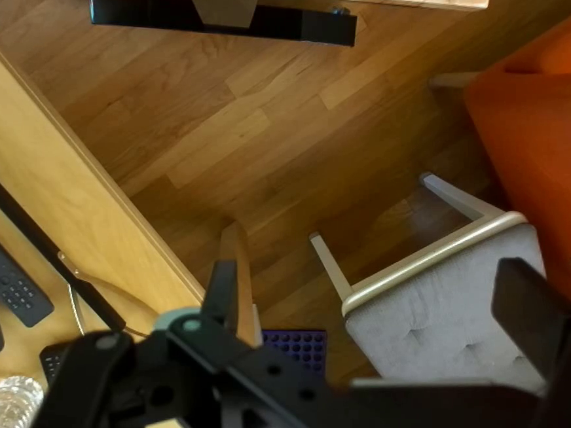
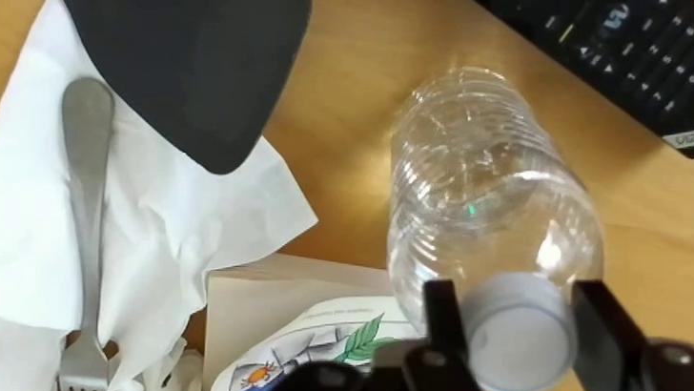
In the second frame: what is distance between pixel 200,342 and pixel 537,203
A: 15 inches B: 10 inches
B: 10 inches
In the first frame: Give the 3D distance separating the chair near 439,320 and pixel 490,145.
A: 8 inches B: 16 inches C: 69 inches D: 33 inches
B: 16 inches
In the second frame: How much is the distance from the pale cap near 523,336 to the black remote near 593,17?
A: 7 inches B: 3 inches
A: 7 inches
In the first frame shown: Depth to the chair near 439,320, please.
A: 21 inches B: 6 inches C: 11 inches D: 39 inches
D: 39 inches
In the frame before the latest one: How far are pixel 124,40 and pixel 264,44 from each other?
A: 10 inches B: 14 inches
B: 14 inches
